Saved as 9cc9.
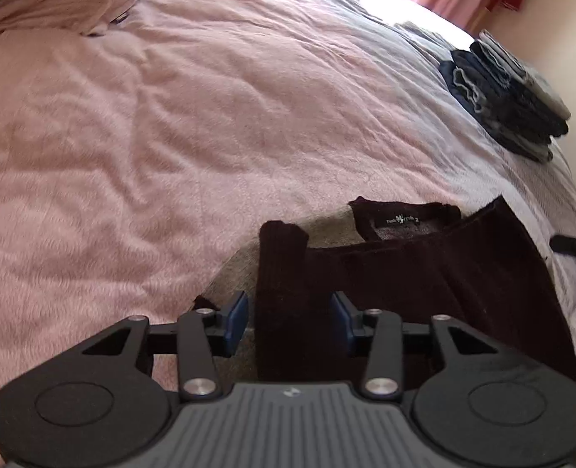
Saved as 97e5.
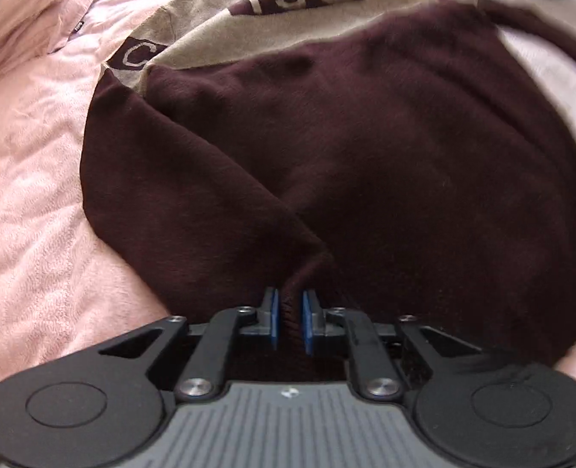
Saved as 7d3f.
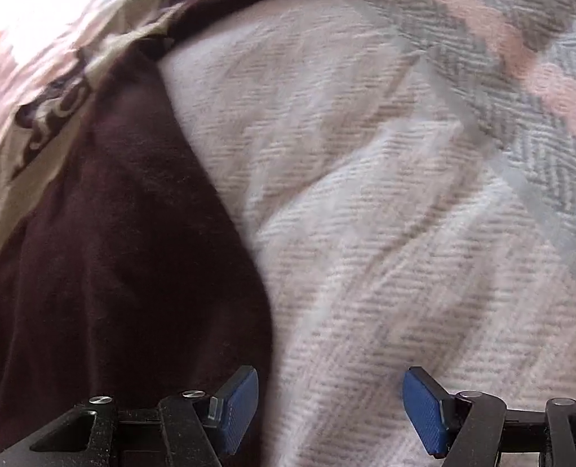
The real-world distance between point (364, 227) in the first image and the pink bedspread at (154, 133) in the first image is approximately 209 mm.
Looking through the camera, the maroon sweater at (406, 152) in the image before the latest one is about 177 mm away.
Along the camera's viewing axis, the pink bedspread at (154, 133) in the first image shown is 265 mm out.
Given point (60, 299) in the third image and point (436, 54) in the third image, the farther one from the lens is point (60, 299) in the third image.
